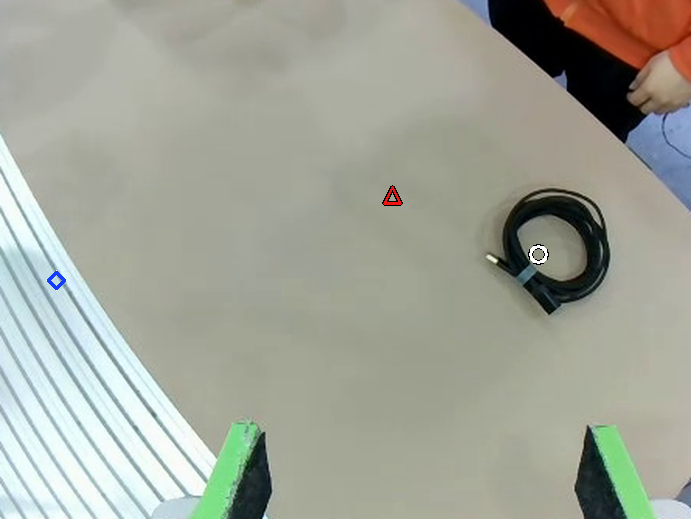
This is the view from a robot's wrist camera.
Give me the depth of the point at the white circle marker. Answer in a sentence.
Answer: From the viewpoint of this photo, the point at the white circle marker is 589 mm away.
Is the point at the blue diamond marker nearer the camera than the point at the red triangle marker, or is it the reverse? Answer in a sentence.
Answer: Between the point at the blue diamond marker and the point at the red triangle marker, the one more in the foreground is the point at the red triangle marker.
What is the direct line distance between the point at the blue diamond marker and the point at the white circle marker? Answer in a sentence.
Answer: The segment joining the point at the blue diamond marker and the point at the white circle marker has a length of 623 mm.
